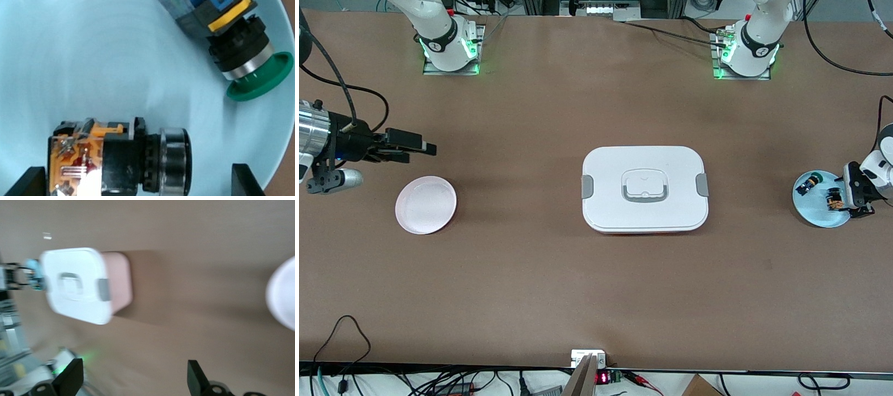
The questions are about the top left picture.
### whats the distance to the orange switch located at (118, 164) from the gripper fingers
Answer in cm. Reply in plain English.
Straight-line range from the fingertips to the orange switch located at (118, 164): 2.6 cm.

### To center the gripper's aim on the light blue plate located at (20, 18), which vertical direction in the camera picture? Use a full sentence.
To face the light blue plate located at (20, 18) head-on, the arm should shift in its camera frame up.

### How far does the green cap located at (262, 78) sit to either side of the jaws? Answer in cm. Use a full sentence.
The lateral shift required before the jaws line up with the green cap located at (262, 78) is 6.1 cm right.

### How far past the fingertips, in the pointing direction, is the light blue plate located at (20, 18)? Answer in cm. Use a full sentence.
The approach-axis offset between the TCP and the light blue plate located at (20, 18) is 0.6 cm.

### How far do I need to slide sideways to line up with the light blue plate located at (20, 18)? Answer in cm. Use a full sentence.
The left/right displacement of the light blue plate located at (20, 18) relative to the tool tip is 6.3 cm left.

### The green cap located at (262, 78) is how far from the camera? Answer in cm. Use a full sentence.
Relative to the camera, the green cap located at (262, 78) sits at a depth of 15.5 cm.

